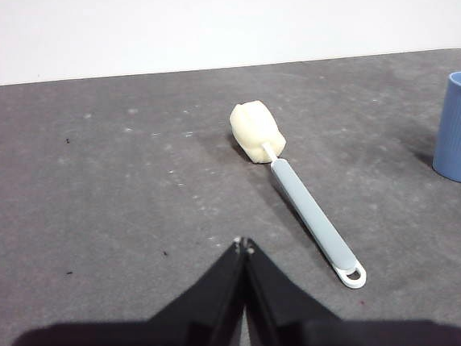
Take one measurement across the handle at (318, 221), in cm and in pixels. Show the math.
True size ≈ 1.9 cm
Edges: (308, 229), (325, 217)
Size in pixels = √((325 - 308)² + (229 - 217)²) = 21 px
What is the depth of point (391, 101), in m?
0.650
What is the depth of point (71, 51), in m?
0.676
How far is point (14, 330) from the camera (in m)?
0.240
